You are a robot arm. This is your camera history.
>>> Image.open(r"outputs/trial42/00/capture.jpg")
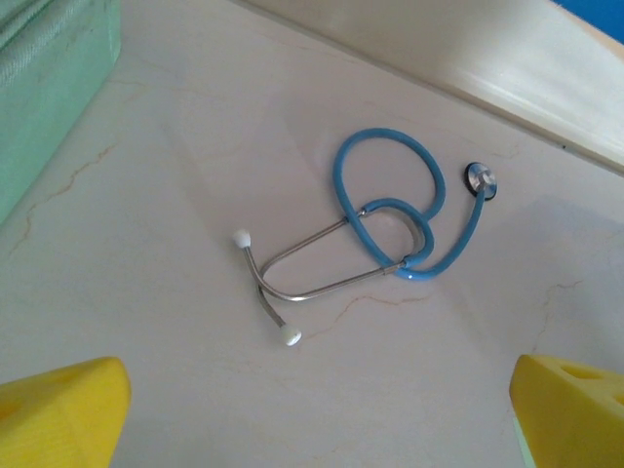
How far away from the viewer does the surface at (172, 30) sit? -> 34.2 cm
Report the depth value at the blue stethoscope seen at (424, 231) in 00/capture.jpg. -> 34.6 cm
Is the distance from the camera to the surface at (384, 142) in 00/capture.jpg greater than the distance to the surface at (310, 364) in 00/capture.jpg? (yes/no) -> yes
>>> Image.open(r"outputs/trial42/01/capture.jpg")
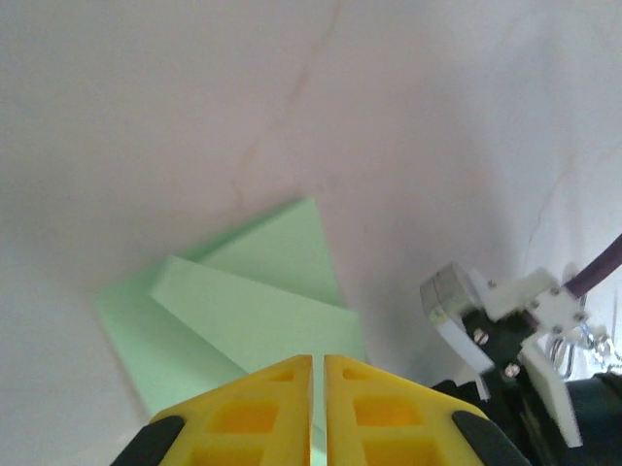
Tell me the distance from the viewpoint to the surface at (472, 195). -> 26.8 cm
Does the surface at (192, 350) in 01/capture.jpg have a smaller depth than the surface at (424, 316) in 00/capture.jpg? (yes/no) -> yes
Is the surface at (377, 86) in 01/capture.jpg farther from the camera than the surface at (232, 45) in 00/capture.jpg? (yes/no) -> no
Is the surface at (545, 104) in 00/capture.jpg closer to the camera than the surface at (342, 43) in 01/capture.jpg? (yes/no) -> no
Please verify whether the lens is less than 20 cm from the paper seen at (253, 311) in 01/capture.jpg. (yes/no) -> yes
